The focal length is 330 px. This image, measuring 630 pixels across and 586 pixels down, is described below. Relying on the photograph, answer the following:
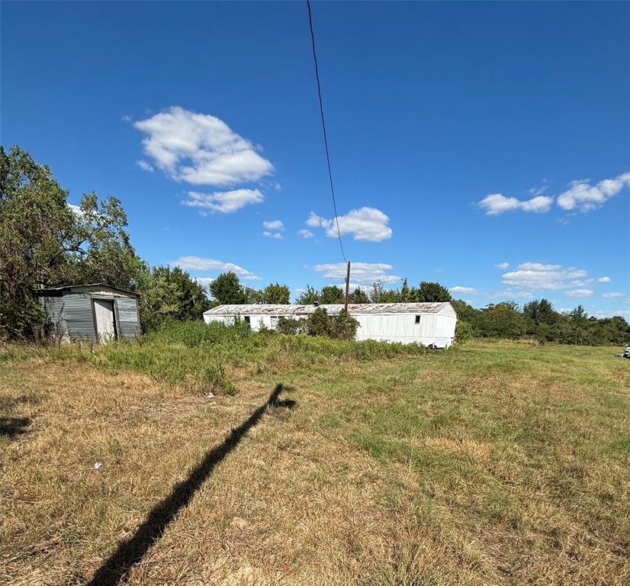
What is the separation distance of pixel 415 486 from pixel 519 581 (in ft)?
3.83

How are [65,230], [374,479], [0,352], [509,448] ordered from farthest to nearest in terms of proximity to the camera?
[65,230], [0,352], [509,448], [374,479]

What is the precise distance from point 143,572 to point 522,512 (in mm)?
3052

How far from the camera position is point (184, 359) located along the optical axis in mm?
8430

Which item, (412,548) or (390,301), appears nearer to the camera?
(412,548)

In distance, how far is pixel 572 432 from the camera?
506cm

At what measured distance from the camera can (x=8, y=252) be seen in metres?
13.4

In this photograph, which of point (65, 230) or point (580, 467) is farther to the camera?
point (65, 230)

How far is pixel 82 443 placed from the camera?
3.85m

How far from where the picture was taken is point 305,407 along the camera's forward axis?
236 inches

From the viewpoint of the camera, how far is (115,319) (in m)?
14.0

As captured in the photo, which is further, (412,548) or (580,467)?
(580,467)

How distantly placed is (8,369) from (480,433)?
9940 millimetres

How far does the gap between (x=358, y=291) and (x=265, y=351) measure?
3329 cm

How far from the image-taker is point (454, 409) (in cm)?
613

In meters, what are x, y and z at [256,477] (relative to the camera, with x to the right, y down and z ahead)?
(-0.59, 1.88, 3.33)

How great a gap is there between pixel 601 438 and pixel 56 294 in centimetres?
1585

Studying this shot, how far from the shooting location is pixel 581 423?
548 cm

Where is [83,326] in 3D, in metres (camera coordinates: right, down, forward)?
(-8.94, 1.28, 12.62)

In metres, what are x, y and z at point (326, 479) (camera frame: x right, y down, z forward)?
(0.12, 1.90, 3.34)

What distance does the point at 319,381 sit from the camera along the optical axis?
27.7ft

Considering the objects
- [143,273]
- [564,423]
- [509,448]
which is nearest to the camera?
[509,448]

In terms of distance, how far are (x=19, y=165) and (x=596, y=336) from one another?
50020 mm
